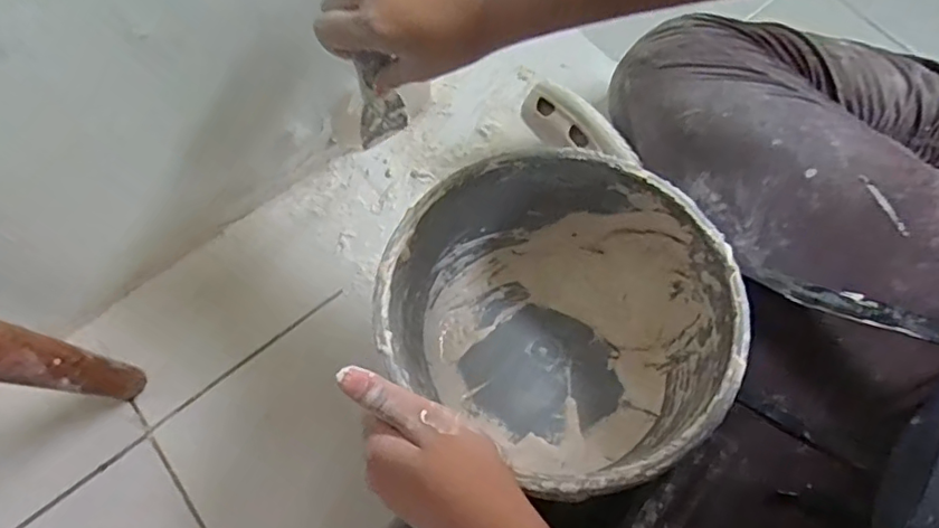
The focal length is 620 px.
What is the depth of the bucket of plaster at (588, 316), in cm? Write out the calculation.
Edges: (432, 186), (702, 441)
Actual span ≈ 27.1 cm
Span in pixels = √((702 - 432)² + (441 - 186)²) = 371 px
Distance = focal length · actual span / span in pixels = 620 · 27.1 / 371 = 45.3 cm
